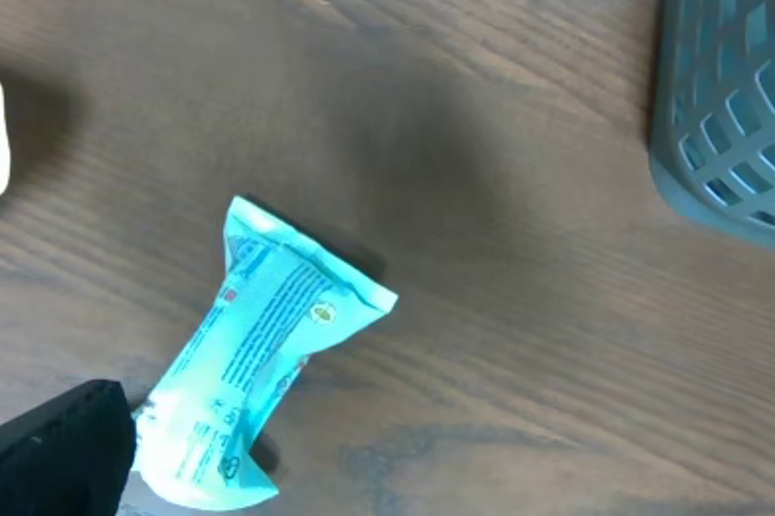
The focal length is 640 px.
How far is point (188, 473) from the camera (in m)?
0.23
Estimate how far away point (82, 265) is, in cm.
28.1
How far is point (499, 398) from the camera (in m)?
0.30
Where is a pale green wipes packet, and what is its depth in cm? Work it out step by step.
Position in the image: (297, 299)
Opposite edges: (162, 495), (318, 245)
Span in pixels = √((318 - 162)² + (495 - 245)²) = 295 px
Physical span ≈ 11.2 cm
Depth = focal length × physical span / span in pixels = 640 × 11.2 / 295 = 24.3 cm
